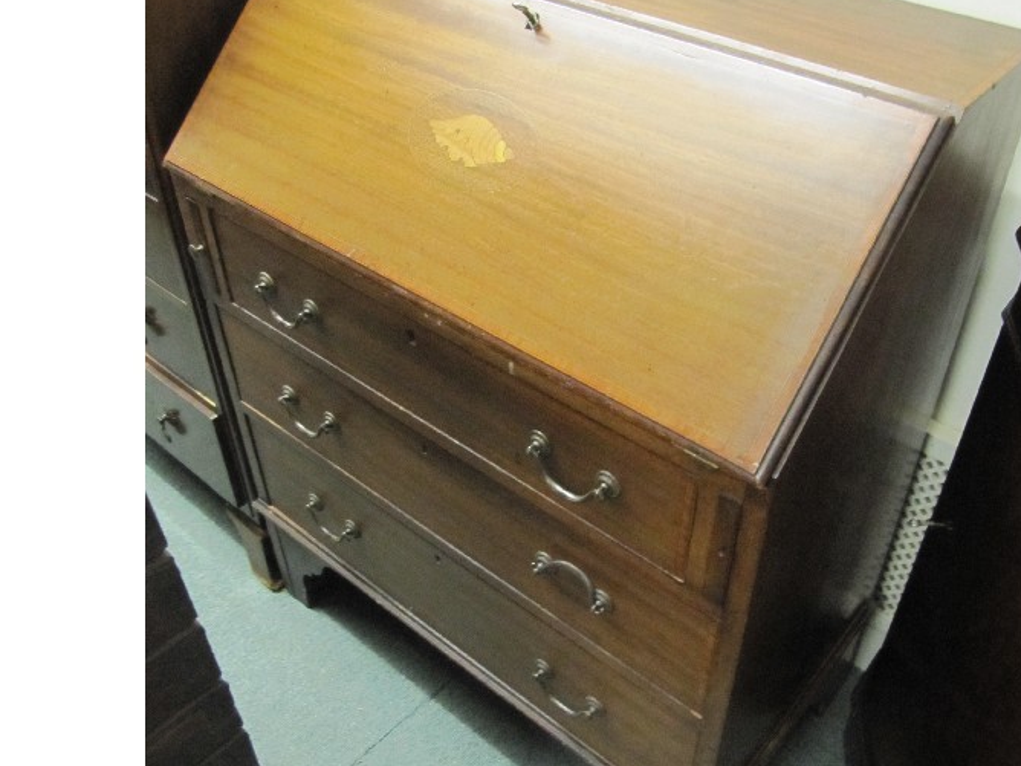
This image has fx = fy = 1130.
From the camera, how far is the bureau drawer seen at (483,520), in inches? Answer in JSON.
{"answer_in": 52.0}

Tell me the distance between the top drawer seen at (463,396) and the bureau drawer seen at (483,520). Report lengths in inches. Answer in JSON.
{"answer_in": 7.6}

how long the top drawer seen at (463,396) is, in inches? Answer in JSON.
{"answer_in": 23.0}

